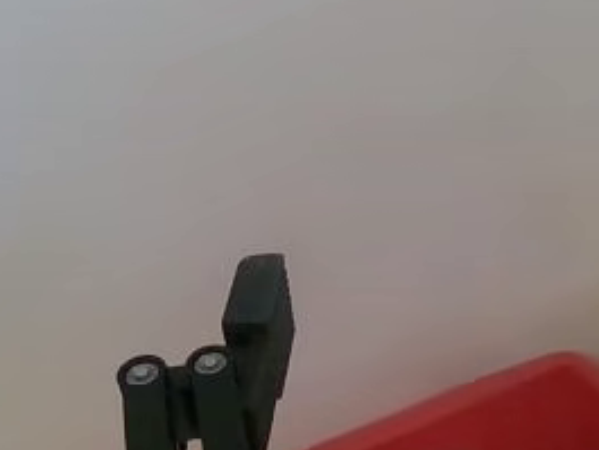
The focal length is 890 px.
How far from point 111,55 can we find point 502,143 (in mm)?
191

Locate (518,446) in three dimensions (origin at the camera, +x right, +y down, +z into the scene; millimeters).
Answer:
(101, 102, 404)

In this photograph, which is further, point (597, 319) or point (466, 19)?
point (597, 319)

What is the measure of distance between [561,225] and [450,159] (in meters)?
0.09

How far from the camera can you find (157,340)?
1.383 ft

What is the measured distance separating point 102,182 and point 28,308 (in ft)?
0.20

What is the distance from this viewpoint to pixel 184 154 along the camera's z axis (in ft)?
1.31

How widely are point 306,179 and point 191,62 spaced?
0.258 feet

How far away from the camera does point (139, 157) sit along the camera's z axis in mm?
394

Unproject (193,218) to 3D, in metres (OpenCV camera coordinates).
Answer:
(-0.046, -0.003, 0.412)

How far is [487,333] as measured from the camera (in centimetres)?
48.8

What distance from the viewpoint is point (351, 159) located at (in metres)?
0.42

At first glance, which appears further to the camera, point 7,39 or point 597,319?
point 597,319

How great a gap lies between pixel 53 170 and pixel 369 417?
0.665ft

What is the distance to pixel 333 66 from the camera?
0.40 metres

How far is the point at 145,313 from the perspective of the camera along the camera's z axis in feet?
1.37

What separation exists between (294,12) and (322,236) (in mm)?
112

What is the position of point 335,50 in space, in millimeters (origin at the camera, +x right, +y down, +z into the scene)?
(17, -77, 393)

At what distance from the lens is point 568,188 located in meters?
0.47

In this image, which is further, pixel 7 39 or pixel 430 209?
pixel 430 209

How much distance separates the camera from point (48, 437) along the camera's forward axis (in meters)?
0.42
